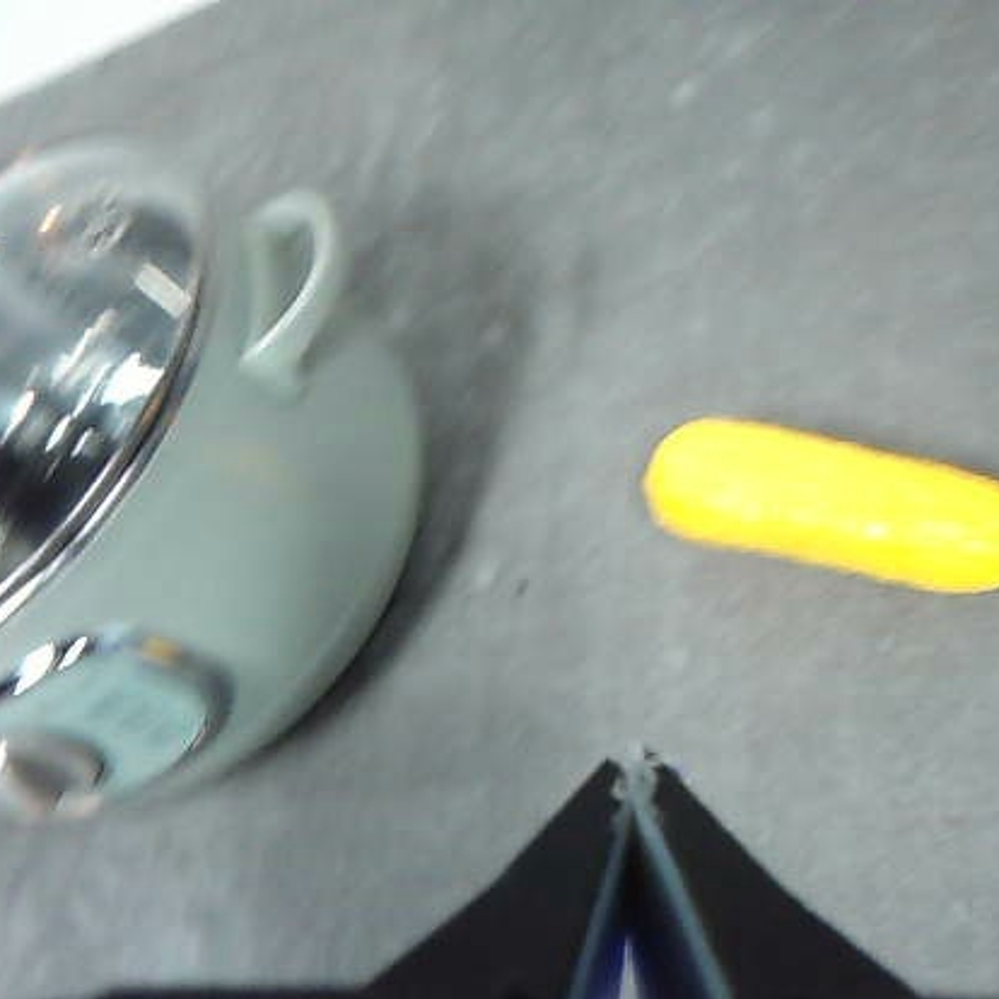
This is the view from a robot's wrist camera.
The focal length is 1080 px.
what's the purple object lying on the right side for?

there's no purple object there, it's yellow

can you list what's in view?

there's a pale green pot with a shiny lid, a long yellow object, a grey surface and the black gripper tips.

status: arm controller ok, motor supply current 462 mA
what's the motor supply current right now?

462 mA

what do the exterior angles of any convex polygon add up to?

they always add up to 360 degrees, taking one at each corner.

Test item: indicate whether the point at x=848, y=507 is located left or right of the gripper. Tell me briefly.

Going by the photo, right.

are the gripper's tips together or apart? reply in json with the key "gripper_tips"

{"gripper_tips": "together"}

right of the claw: the pot at x=237, y=580? Answer yes or no.

no

